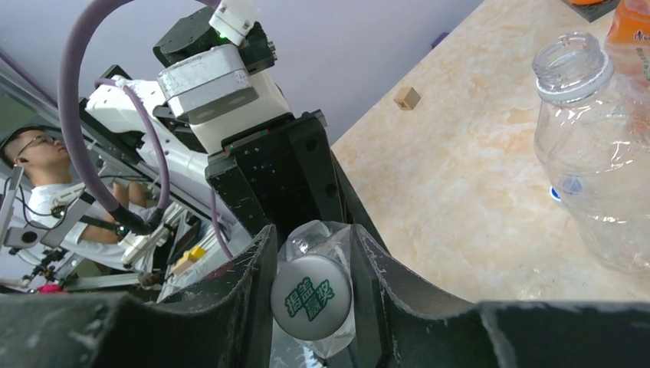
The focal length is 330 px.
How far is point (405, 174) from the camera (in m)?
0.521
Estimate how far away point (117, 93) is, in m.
0.407
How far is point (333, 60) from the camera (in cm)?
73.0
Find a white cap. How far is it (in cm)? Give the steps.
Position in the image: (312, 289)
Endpoints: (292, 335), (330, 259)
Size in the image = sqrt((330 - 292)^2 + (335 - 259)^2) = 85 px
Actual size: about 2.9 cm
Depth = focal length * actual size / size in the image = 330 * 2.9 / 85 = 11.3 cm
